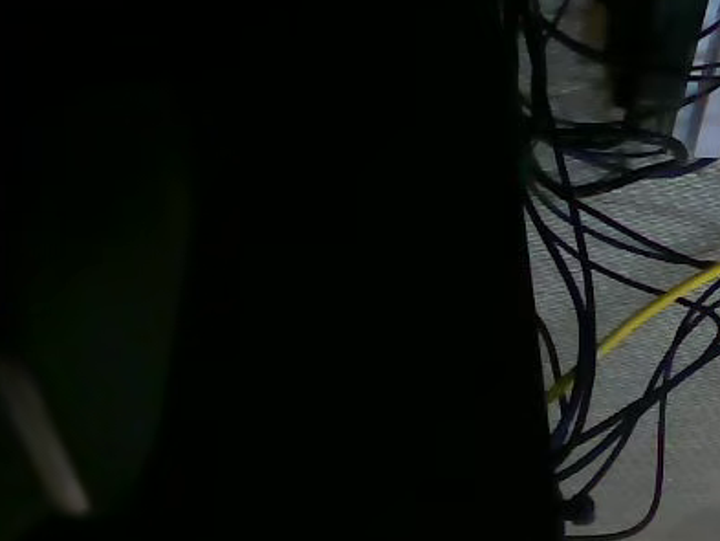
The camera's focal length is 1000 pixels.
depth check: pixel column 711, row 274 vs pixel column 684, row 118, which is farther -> Pixel column 711, row 274
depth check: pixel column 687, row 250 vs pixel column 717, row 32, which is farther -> Pixel column 687, row 250
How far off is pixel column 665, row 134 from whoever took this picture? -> 70 cm
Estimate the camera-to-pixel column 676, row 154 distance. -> 71 cm
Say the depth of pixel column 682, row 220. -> 77 cm
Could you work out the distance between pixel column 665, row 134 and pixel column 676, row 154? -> 2 cm
